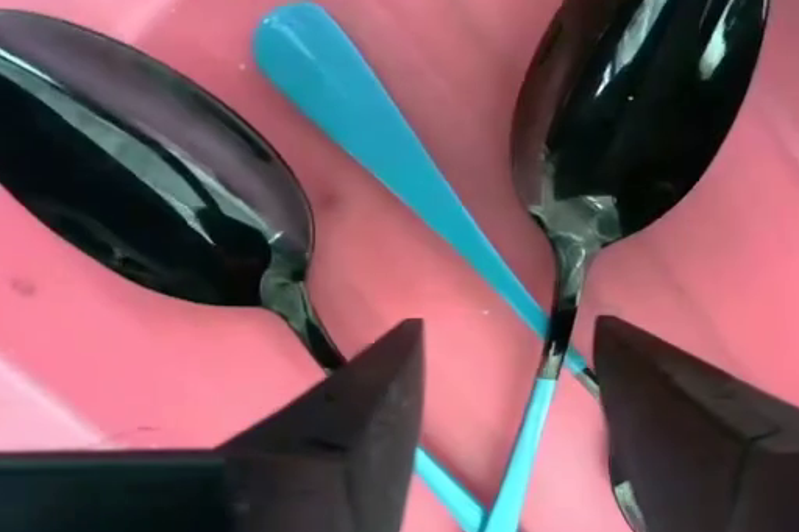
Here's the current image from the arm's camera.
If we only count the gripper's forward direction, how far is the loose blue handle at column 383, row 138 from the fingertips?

15 mm

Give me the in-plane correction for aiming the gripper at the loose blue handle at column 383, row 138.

30 mm to the left / 42 mm up

